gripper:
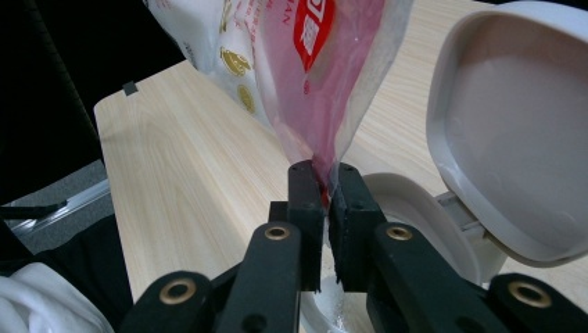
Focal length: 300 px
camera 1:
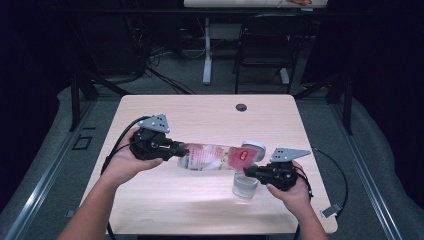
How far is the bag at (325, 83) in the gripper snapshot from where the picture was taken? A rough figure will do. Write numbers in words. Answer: nine centimetres
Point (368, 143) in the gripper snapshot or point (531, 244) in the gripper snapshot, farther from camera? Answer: point (368, 143) in the gripper snapshot
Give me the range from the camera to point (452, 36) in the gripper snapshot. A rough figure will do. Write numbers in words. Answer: eleven centimetres
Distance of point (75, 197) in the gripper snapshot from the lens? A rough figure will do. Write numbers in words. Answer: one hundred twenty-six centimetres
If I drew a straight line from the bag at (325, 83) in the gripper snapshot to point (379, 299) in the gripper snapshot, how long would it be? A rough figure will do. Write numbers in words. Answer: six centimetres
